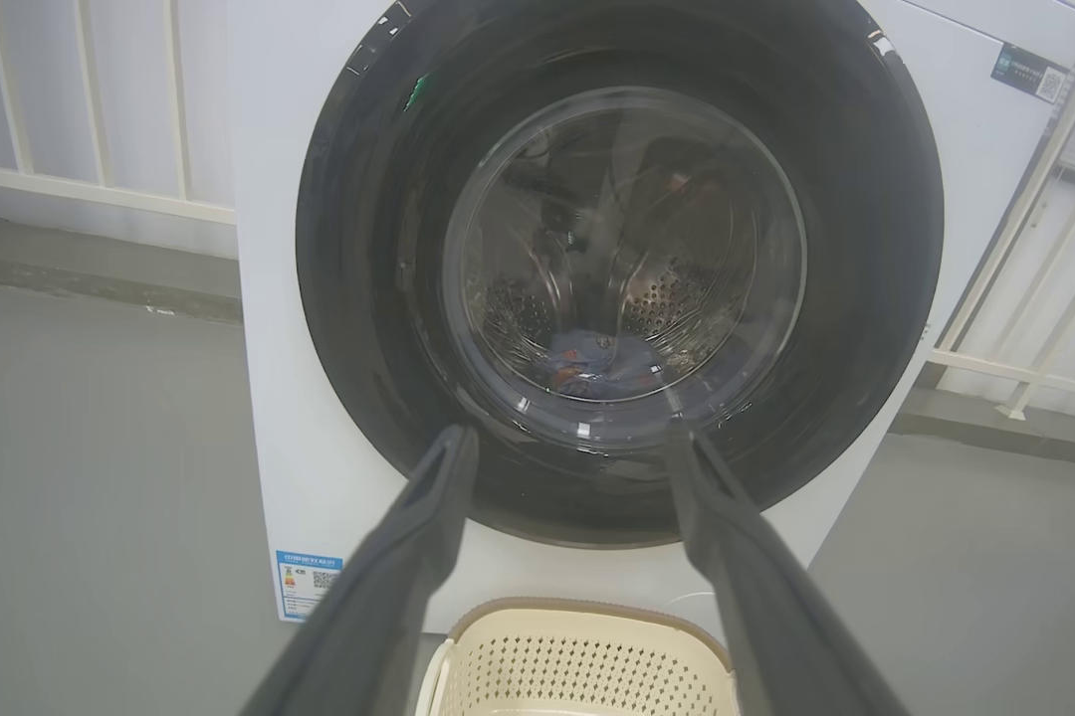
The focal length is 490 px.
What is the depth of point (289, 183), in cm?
34.3
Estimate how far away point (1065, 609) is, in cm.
87.4
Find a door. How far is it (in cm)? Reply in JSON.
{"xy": [864, 250], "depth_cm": 36.9}
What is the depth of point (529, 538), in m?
0.47
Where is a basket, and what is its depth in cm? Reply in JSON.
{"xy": [584, 656], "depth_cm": 53.5}
